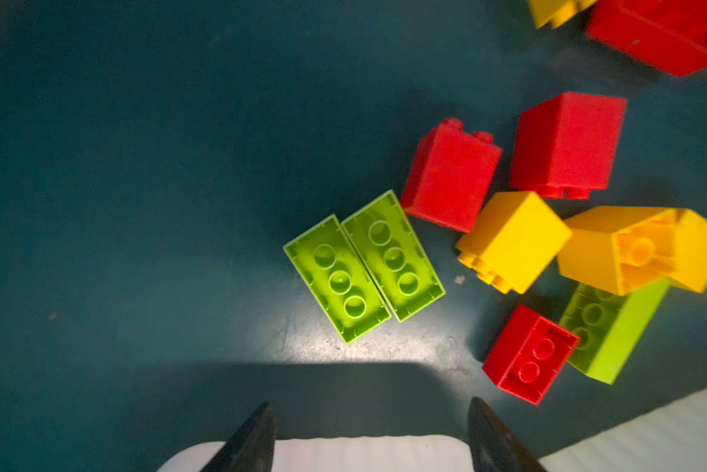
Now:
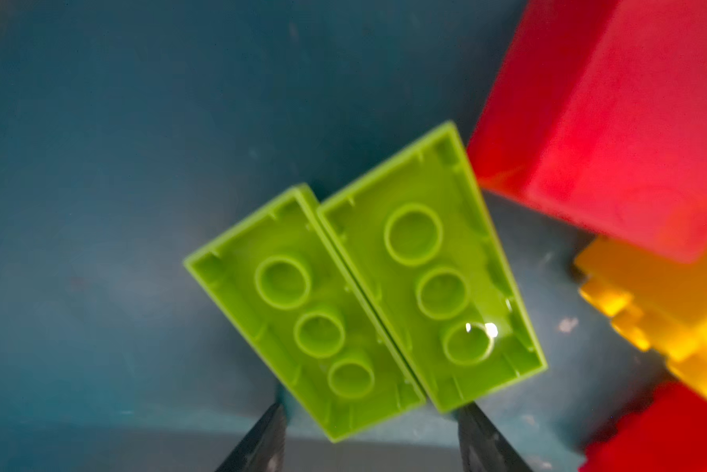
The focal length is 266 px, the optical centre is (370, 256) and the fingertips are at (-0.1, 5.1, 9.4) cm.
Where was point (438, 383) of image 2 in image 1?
[397, 308]
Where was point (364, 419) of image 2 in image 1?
[361, 330]
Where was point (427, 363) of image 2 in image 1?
[392, 300]
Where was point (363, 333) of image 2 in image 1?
[360, 281]
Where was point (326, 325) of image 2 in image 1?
[343, 277]
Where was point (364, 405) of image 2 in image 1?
[362, 326]
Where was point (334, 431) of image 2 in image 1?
[346, 338]
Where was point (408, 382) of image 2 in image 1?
[382, 306]
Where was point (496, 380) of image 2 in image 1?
[424, 302]
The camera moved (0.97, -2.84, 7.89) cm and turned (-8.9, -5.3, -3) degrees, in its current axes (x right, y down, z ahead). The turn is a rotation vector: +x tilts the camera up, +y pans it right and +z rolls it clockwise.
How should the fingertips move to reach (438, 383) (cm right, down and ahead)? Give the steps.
In image 1: (397, 308)
Lens distortion: small
With the camera's turn undone = (397, 308) rotated by (8.9, 5.3, 3) degrees = (420, 268)
Shift in y = 268 - 383 = -115 px
Pixels from centre = 268 - 256 = 12 px
Depth = (focal length · move down - pixels from centre · move ahead) / shift = (266 · (-2.84) - 12 · 7.89) / (-115) = (-755.44 - 94.68) / (-115) = -850.12 / (-115) = 7.4 cm
Right of the camera ≈ 1.9 cm
Down from the camera ≈ 3.3 cm
From the fingertips = (right, down, depth) - fingertips = (1.9, 3.3, 7.4) - (-0.1, 5.1, 9.4) = (2.0, -1.8, -2.0) cm
Would closing now pinch that exact spot? no
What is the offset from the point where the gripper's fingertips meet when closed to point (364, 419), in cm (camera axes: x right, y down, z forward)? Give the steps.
In image 1: (361, 330)
Lens distortion: small
With the camera's turn undone = (361, 330) rotated by (8.9, 5.3, 3) degrees = (383, 287)
Shift in y = 287 - 419 = -132 px
Pixels from centre = 287 - 256 = 31 px
Depth = (focal length · move down - pixels from centre · move ahead) / shift = (266 · (-2.84) - 31 · 7.89) / (-132) = (-755.44 - 244.59) / (-132) = -1000.03 / (-132) = 7.6 cm
Right of the camera ≈ -0.2 cm
Down from the camera ≈ 4.3 cm
From the fingertips = (right, down, depth) - fingertips = (-0.2, 4.3, 7.6) - (-0.1, 5.1, 9.4) = (-0.1, -0.8, -1.8) cm
Would closing now pinch that exact spot? maybe
